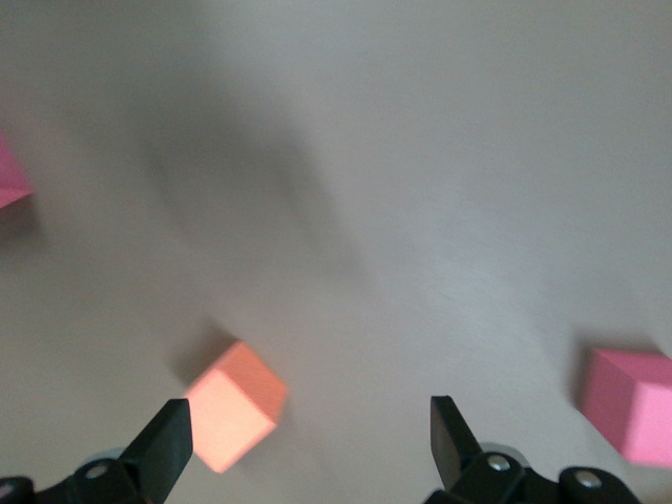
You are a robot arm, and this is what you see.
Is the red block at x=236, y=398 positioned on the left of my jaws?
a: Yes b: No
a
In terms of the image's left and right, which way does the red block at x=236, y=398 go to reach the pink block at x=628, y=391?
a: right b: left
a
